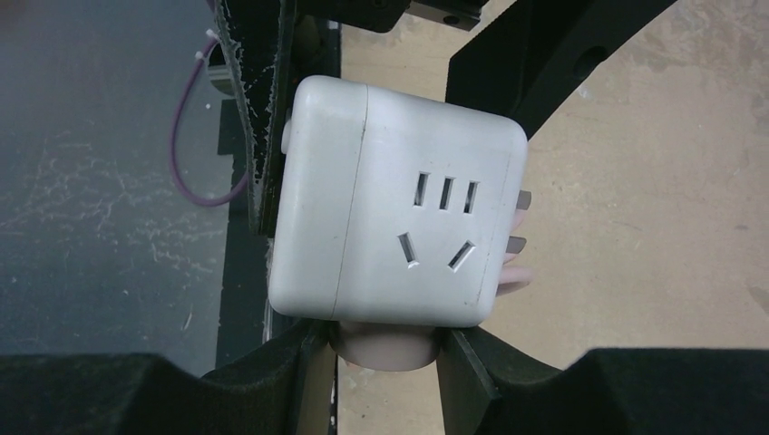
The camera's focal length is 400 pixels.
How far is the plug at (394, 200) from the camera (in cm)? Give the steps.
Physical size ≈ 5.5 cm
Endpoints: (370, 322), (415, 96)
Size in pixels = √((415 - 370)² + (322 - 96)²) = 230 px
Depth = focal length × physical size / size in pixels = 400 × 5.5 / 230 = 9.6 cm
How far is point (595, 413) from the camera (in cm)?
3.7
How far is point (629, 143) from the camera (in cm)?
37.9
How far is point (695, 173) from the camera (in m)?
0.366
